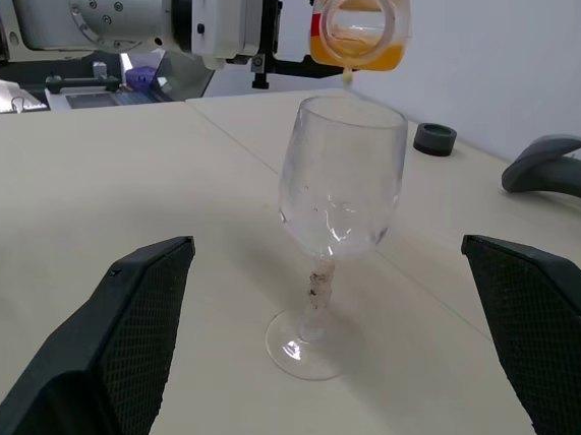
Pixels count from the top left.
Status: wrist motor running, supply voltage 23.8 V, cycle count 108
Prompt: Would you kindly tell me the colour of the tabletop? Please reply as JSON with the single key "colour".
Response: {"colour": "cream"}

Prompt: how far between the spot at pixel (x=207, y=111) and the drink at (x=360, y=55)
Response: 19.4 inches

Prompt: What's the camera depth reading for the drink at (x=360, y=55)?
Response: 8.7 inches

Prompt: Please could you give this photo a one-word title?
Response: Pouring

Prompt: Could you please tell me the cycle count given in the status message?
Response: The cycle count is 108.

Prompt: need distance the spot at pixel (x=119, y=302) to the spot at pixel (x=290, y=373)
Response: 8.5 inches

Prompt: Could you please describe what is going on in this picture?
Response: A clear stemmed glass stands on a pale tabletop between two dark, textured gripper fingers. Behind it, a robot arm holds a tilted container of orange liquid above the glass. A small black ring-shaped object and part of a dark grey curved object are also on the table, in front of a plain light wall.

